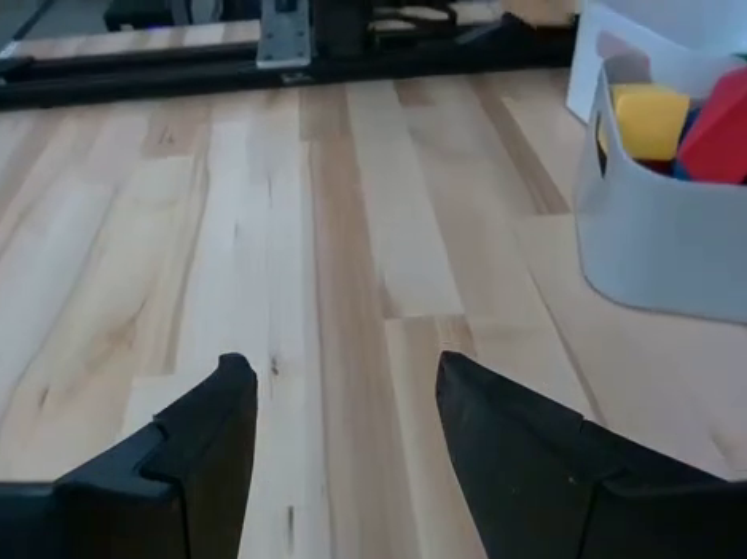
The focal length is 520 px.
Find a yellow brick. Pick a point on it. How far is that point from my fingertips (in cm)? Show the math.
Where the fingertips would meet: pixel (347, 381), depth ≈ 11.0 cm
Yellow brick: pixel (650, 105), depth ≈ 26.4 cm
Forward = object depth − fingertip depth = 26.4 − 11.0 = 15.4 cm
Right of the fingertips ≈ 17.2 cm
Down from the fingertips ≈ -11.5 cm
Distance = √(forward² + right² + down²) = √(15.4² + 17.2² + (-11.5)²) = 25.8 cm
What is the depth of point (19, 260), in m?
0.34
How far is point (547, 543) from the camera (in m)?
0.07
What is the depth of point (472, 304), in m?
0.28
